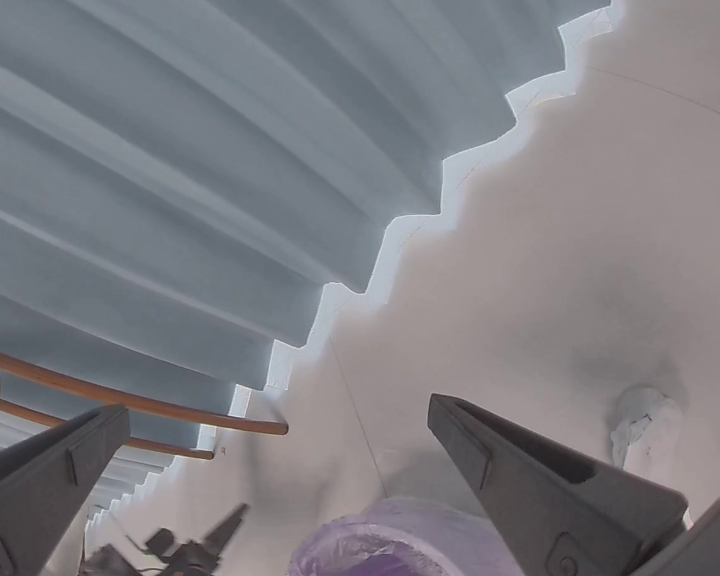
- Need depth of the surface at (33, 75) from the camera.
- 21.6 cm
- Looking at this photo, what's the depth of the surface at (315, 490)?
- 58.9 cm
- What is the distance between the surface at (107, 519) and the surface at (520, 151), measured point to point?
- 210.4 cm
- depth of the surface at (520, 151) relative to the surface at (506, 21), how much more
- 12.7 cm
